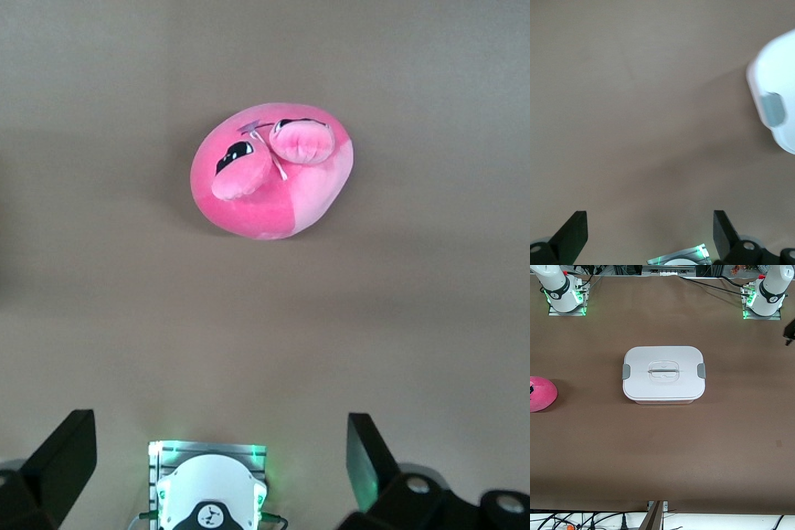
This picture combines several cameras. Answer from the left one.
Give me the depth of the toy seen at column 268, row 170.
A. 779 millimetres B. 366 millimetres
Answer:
B
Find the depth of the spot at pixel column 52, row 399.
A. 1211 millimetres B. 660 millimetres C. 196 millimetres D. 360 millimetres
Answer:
B
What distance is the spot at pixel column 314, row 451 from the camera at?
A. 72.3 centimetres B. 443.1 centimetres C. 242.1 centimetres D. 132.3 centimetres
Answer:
A
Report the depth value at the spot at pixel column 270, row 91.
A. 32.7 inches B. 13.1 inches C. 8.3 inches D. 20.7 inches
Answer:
D
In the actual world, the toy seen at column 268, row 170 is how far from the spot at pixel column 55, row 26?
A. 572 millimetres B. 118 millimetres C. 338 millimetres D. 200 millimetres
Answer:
C
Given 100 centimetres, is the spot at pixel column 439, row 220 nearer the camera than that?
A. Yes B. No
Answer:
A
